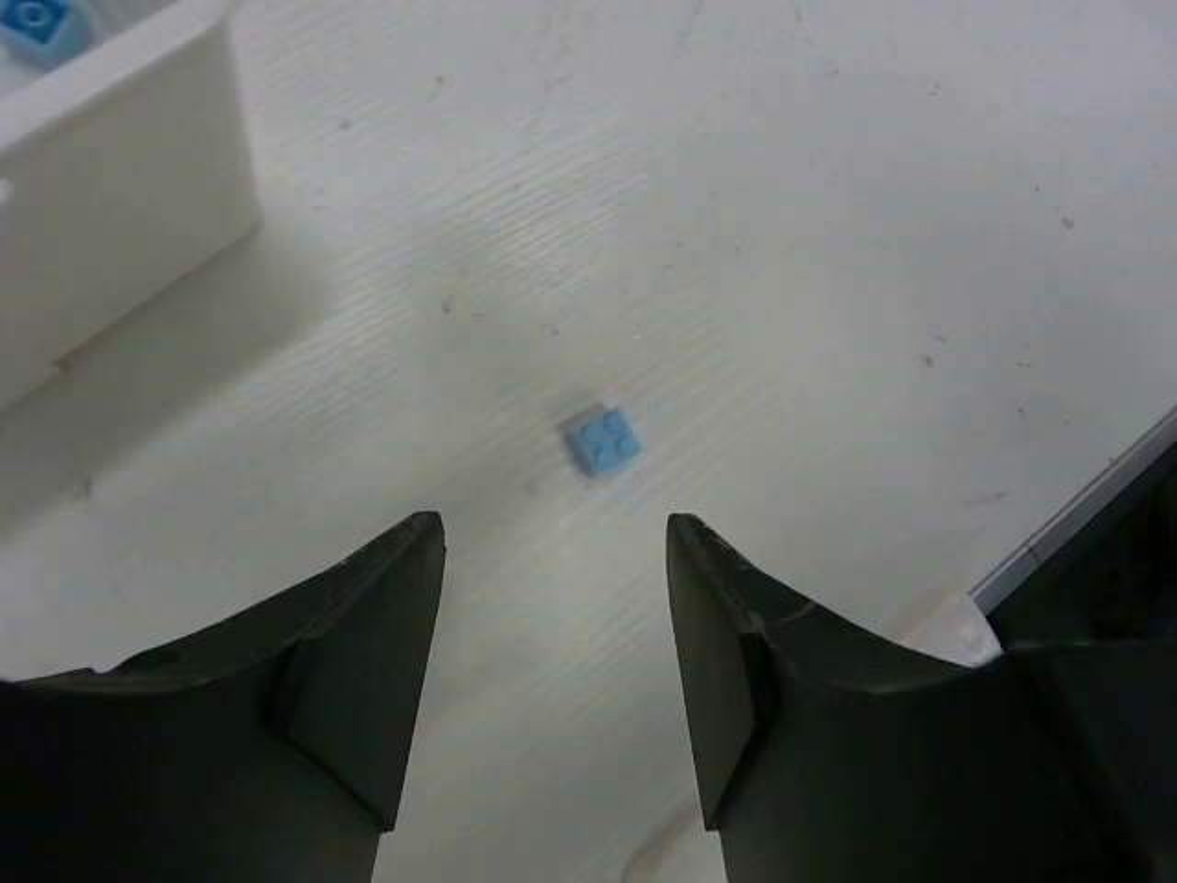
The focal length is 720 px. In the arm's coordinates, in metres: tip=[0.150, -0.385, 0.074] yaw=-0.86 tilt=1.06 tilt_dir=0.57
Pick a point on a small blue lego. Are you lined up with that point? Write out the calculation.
Small blue lego: pixel (43, 32)
Where the gripper would land if lowered straight down: (520, 541)
Gap right in the image ~ -0.129 m
Gap up in the image ~ 0.131 m
Image right, in the arm's axes = (cos(yaw), sin(yaw)) = (cos(-0.86), sin(-0.86)) = (0.652, -0.758)
Image up, in the arm's axes = (-sin(yaw), cos(yaw)) = (0.758, 0.652)
Move = gap right * image right + gap up * image up = -0.129 * (0.652, -0.758) + 0.131 * (0.758, 0.652) = (0.015, 0.183) m
Goal = tip + move = (0.150, -0.385) + (0.015, 0.183) = (0.165, -0.202) m
Distance to move = sqrt(0.015**2 + 0.183**2) = 0.184 m
Lined up (within 0.02 m)? 0.184 >= 0.02, so no
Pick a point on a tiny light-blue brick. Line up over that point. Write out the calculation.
Tiny light-blue brick: pixel (602, 442)
Where the gripper would land if lowered straight down: (520, 541)
Gap right in the image ~ 0.023 m
Gap up in the image ~ 0.029 m
Image right, in the arm's axes = (cos(yaw), sin(yaw)) = (cos(-0.86), sin(-0.86)) = (0.652, -0.758)
Image up, in the arm's axes = (-sin(yaw), cos(yaw)) = (0.758, 0.652)
Move = gap right * image right + gap up * image up = 0.023 * (0.652, -0.758) + 0.029 * (0.758, 0.652) = (0.037, 0.001) m
Goal = tip + move = (0.150, -0.385) + (0.037, 0.001) = (0.187, -0.384) m
Distance to move = sqrt(0.037**2 + 0.001**2) = 0.037 m
Already lined up (within 0.02 m)? 0.037 >= 0.02, so no
